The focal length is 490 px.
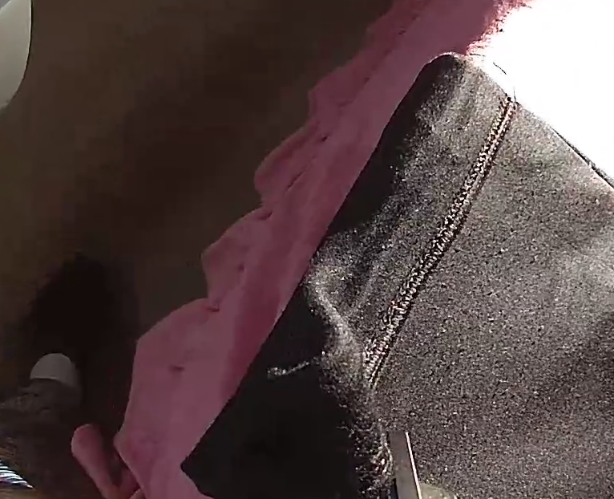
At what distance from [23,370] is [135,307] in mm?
166

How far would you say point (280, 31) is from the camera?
0.866 metres

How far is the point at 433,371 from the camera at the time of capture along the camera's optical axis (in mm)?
153

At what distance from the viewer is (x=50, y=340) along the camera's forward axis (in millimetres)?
543

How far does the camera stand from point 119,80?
2.290 ft

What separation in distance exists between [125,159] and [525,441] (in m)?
0.640

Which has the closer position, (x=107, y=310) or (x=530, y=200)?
(x=530, y=200)

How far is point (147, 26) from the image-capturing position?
2.471 feet

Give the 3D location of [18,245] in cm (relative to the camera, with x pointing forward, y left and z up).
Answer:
(56.4, 37.5, 1.8)

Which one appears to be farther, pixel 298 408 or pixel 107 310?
pixel 107 310

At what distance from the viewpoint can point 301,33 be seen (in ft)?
2.913

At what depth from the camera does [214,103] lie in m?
0.752

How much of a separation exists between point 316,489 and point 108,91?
2.350 feet

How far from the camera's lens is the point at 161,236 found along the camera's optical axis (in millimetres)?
647

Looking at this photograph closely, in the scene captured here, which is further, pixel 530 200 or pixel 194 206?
pixel 194 206

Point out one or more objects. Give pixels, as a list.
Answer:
- pink blanket (243, 315)

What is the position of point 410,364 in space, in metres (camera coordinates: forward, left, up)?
(0.150, -0.032, -0.036)

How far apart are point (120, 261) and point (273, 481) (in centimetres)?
55.2
